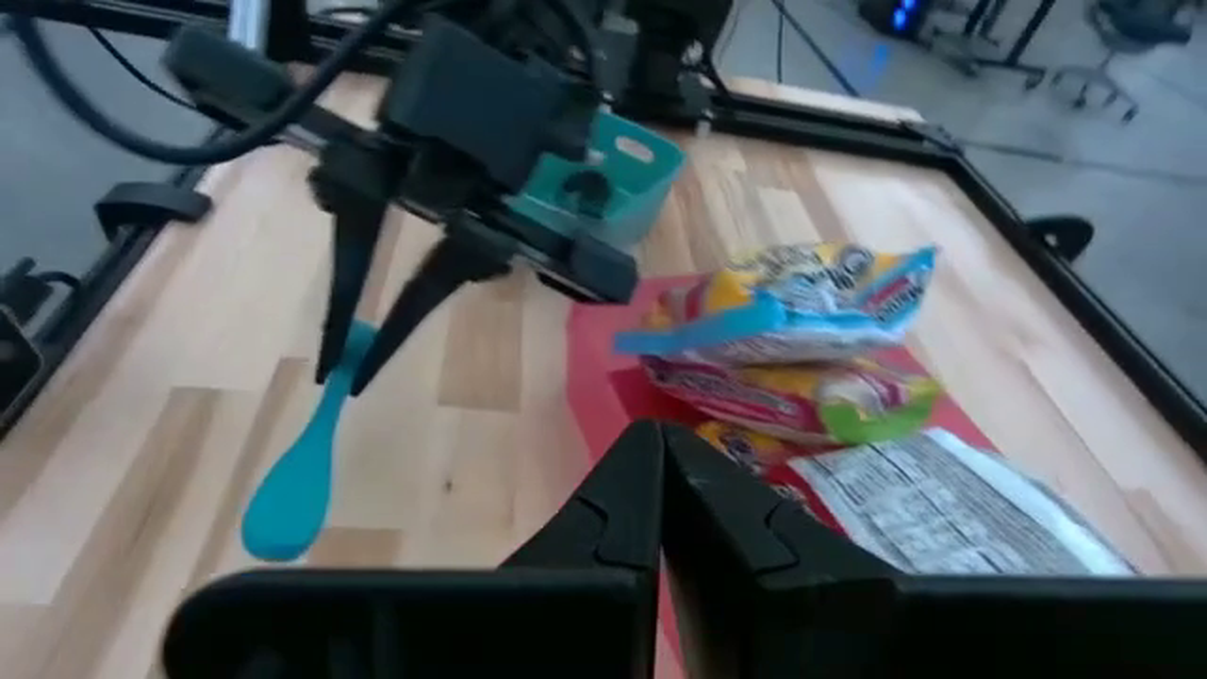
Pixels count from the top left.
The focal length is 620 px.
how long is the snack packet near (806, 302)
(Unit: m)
0.137 metres

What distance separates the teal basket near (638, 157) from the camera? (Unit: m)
0.507 metres

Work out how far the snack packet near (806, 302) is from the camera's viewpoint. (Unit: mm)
282 millimetres

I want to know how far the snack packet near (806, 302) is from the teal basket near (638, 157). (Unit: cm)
27.0 centimetres

